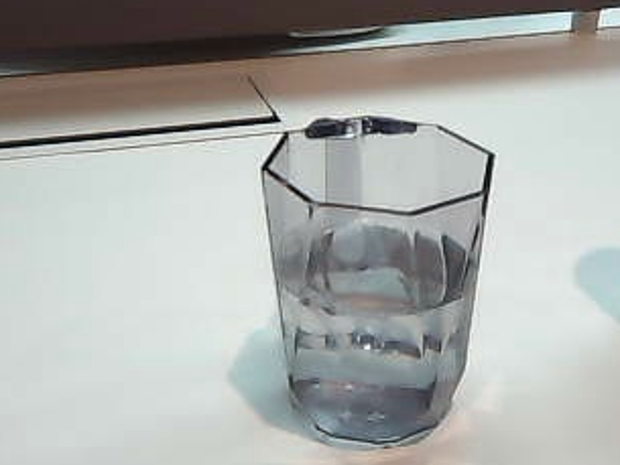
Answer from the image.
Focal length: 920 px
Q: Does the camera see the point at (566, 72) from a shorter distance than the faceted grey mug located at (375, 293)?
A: No
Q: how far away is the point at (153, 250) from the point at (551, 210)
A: 8.6 in
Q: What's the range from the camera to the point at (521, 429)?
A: 13.7 in
